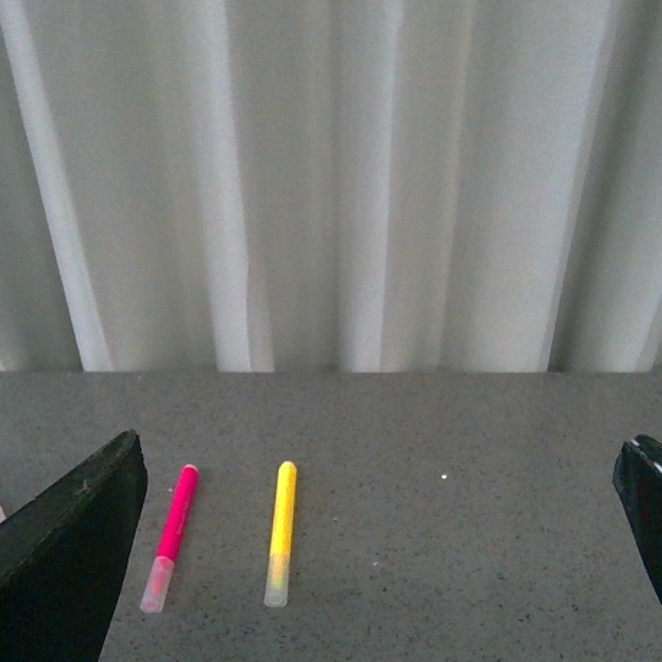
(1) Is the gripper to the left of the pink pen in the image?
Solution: no
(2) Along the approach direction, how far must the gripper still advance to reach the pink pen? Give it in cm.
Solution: 20
